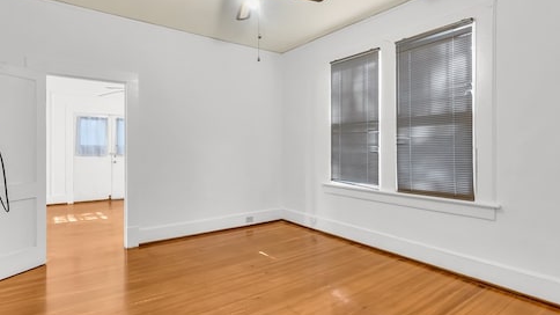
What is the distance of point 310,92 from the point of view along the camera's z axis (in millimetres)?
4777

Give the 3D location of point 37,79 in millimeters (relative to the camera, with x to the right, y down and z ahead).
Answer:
(-2483, -800, 3223)

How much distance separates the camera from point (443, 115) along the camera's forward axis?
124 inches

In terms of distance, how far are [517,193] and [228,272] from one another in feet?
8.81

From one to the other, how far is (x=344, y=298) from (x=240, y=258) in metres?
1.32

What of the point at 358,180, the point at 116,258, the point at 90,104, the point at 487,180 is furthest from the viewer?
the point at 90,104

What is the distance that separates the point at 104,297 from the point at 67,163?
5287 mm

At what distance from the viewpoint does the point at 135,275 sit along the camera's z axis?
3.04 meters

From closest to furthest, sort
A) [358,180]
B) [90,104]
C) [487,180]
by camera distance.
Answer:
[487,180]
[358,180]
[90,104]

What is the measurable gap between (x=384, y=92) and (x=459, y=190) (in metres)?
1.36

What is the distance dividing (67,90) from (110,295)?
18.8 ft

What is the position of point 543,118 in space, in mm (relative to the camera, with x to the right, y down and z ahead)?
(2103, -309, 2542)

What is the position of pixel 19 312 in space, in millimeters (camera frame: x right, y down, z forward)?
(-1943, 1150, 2335)

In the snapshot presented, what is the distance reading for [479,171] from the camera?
291 cm

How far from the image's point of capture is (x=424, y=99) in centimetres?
331

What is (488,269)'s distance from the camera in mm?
2836

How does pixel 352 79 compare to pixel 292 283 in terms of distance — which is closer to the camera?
pixel 292 283

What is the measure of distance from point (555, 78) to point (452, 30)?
3.21 feet

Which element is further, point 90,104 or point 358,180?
point 90,104

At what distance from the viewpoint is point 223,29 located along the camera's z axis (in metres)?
4.19

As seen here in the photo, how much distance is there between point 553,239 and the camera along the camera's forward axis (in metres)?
2.50

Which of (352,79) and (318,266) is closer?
(318,266)

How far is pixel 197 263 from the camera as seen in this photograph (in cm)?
335
